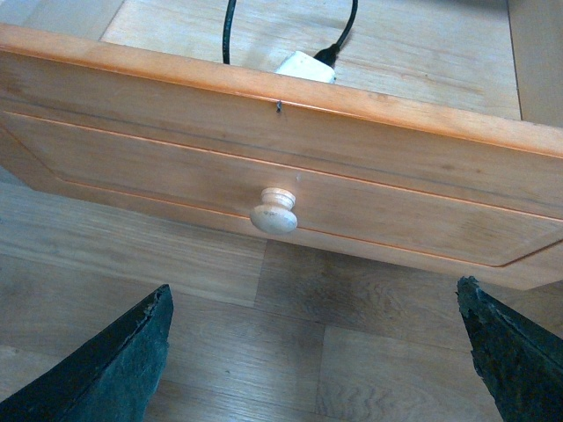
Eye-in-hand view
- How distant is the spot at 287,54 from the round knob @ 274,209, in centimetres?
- 16.9 centimetres
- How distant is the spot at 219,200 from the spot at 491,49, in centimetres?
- 26.5 centimetres
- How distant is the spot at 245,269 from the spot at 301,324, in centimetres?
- 11.0 centimetres
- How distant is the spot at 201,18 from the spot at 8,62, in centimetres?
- 19.8 centimetres
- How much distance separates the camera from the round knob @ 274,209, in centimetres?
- 17.3 centimetres
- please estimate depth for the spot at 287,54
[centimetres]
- 28.4 centimetres
